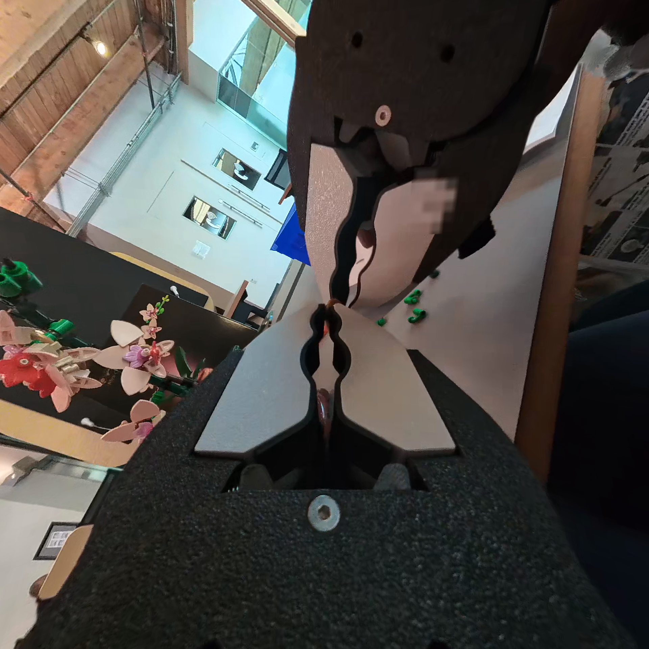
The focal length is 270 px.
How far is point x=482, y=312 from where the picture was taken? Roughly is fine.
It's 18 cm away.
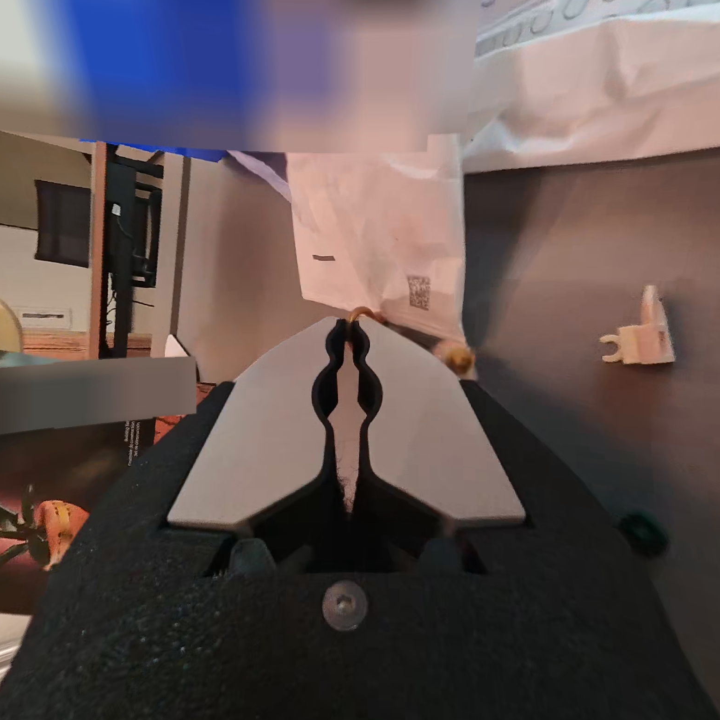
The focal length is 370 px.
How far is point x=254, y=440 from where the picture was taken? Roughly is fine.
It's 8 cm away.
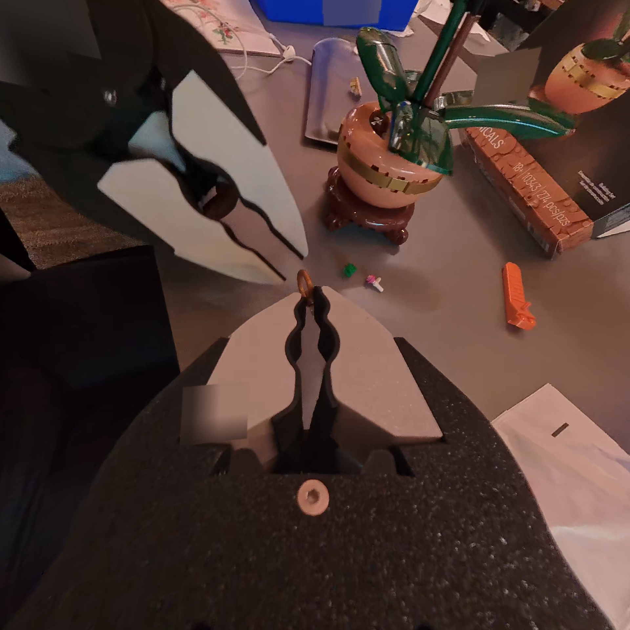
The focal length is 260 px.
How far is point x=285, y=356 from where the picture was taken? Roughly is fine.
It's 9 cm away.
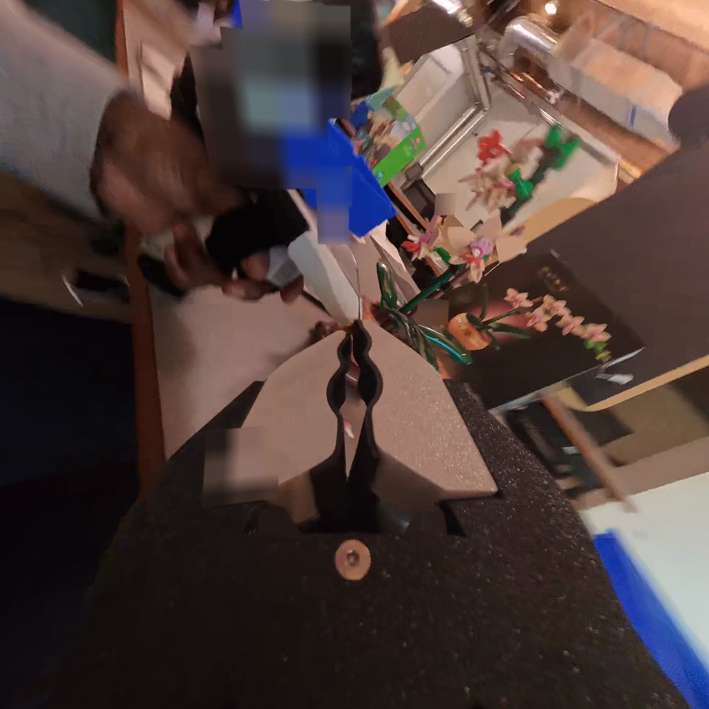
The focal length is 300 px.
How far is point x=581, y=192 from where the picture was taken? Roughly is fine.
It's 426 cm away.
